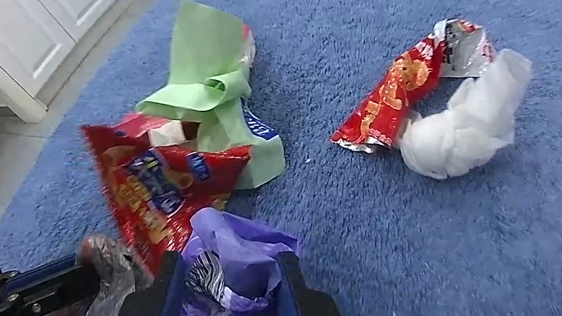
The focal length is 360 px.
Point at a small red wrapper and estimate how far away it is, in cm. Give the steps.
Pixel: (153, 187)
Endpoints: (148, 270), (165, 146)
Span in the image = sqrt((165 - 148)^2 + (270 - 146)^2) = 125 px
Physical span ≈ 6.0 cm
Depth = focal length * physical span / span in the image = 360 * 6.0 / 125 = 17.3 cm
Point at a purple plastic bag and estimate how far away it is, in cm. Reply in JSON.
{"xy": [228, 253], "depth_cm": 11.8}
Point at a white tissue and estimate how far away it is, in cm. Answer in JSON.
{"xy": [444, 145], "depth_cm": 13.0}
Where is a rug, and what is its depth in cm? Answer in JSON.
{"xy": [499, 248], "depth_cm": 12.0}
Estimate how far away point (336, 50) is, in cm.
23.0
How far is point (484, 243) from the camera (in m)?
0.124
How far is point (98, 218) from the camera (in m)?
0.241
